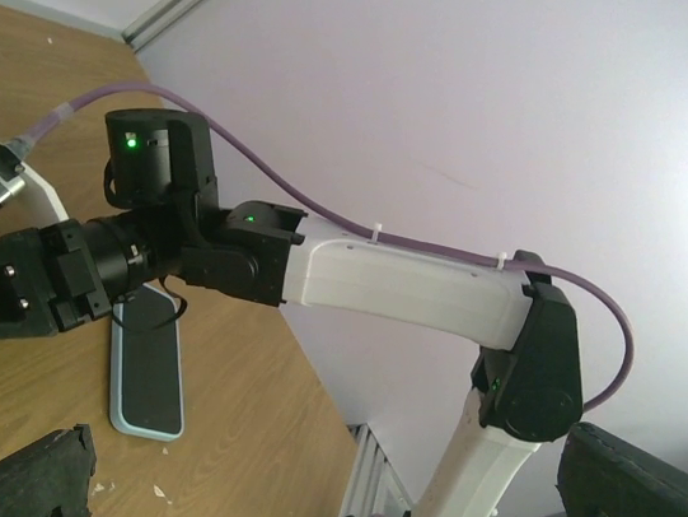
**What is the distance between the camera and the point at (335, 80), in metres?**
0.729 metres

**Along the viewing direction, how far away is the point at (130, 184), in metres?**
0.340 metres

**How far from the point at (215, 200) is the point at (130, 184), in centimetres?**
6.7 centimetres

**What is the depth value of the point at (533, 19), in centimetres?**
66.7 centimetres

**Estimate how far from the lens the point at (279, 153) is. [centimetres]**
76.6 centimetres

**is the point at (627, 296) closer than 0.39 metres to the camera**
No

